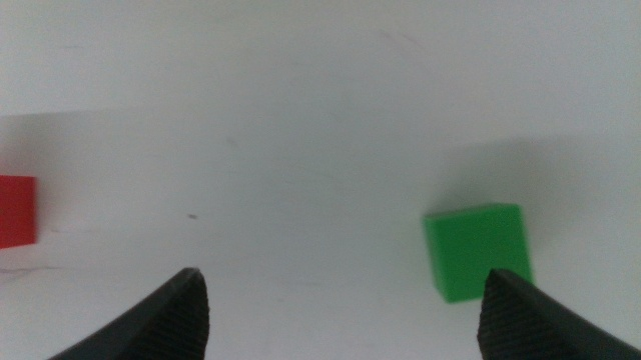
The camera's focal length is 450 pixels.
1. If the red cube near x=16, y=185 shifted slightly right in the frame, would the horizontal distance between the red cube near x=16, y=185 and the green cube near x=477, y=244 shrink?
Yes
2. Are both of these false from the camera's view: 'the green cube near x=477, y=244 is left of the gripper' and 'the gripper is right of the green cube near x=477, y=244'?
Yes
